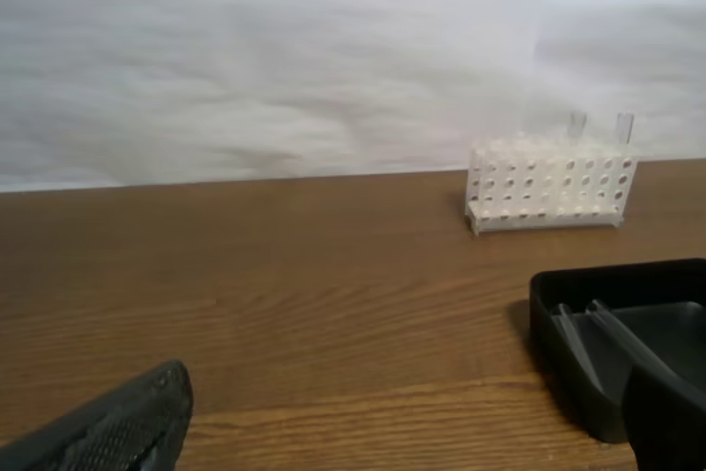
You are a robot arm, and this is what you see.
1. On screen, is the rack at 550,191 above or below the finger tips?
Above.
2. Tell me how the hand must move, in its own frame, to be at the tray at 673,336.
Right by 21.3 centimeters, down by 16.5 centimeters, forward by 21.6 centimeters.
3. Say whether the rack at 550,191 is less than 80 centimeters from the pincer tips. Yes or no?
Yes.
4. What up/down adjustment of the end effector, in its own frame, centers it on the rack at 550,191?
Down by 10.6 centimeters.
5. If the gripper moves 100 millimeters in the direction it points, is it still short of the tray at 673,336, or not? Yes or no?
Yes.
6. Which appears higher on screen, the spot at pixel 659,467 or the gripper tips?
The gripper tips.
